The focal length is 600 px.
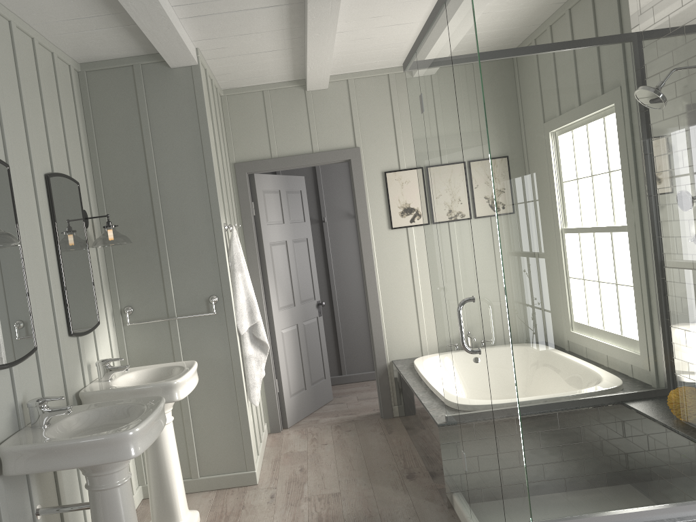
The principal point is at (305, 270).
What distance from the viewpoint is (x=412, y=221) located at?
4796mm

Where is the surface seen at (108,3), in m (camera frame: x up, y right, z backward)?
(1.30, -0.96, -2.92)

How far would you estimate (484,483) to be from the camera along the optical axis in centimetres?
256

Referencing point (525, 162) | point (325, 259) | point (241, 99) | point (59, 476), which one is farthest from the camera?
point (325, 259)

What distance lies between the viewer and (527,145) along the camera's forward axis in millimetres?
1928

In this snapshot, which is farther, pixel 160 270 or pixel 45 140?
pixel 160 270

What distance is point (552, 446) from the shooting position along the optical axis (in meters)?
1.98

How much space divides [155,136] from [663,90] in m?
2.79

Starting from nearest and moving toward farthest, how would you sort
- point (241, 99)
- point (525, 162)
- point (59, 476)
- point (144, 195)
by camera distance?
point (525, 162) → point (59, 476) → point (144, 195) → point (241, 99)

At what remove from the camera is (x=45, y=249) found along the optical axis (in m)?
2.92

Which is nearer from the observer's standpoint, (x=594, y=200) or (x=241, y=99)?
(x=594, y=200)

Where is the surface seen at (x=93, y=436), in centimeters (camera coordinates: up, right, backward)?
(-62, -79, -223)

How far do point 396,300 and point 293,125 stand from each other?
1.62 metres

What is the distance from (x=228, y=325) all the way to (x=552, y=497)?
229 cm

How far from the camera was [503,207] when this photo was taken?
6.35 feet

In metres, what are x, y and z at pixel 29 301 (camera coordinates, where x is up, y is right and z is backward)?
(-0.14, -1.22, -2.66)

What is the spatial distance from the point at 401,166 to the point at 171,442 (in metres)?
2.76

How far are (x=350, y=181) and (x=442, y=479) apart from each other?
3499 millimetres

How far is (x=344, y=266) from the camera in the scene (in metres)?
6.14

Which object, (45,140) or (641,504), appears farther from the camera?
(45,140)

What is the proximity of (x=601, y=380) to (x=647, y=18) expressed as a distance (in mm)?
1168

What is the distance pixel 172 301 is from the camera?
3802 millimetres

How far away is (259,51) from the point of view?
12.9ft
